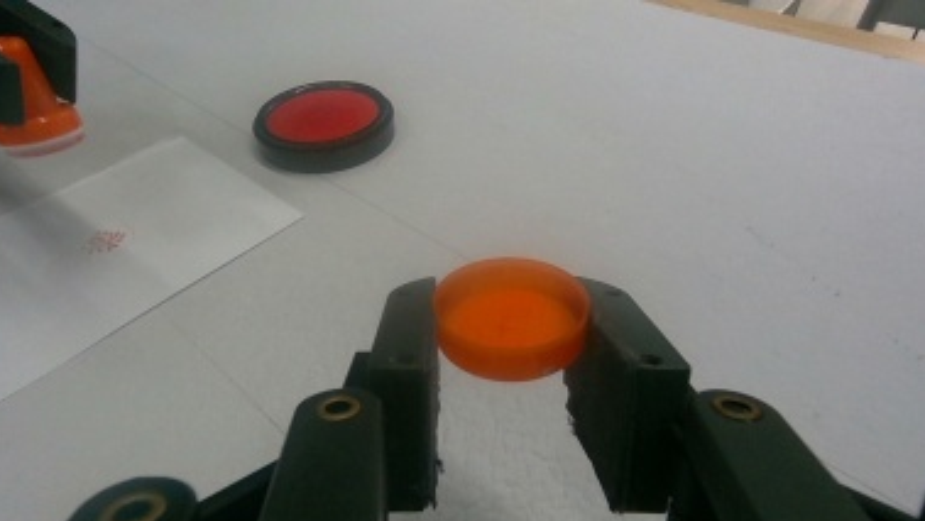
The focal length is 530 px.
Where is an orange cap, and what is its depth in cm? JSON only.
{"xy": [52, 128], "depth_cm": 17.4}
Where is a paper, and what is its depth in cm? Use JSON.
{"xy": [74, 262], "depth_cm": 21.2}
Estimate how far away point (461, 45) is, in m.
0.345
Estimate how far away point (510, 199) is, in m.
0.231
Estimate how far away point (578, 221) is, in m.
0.220
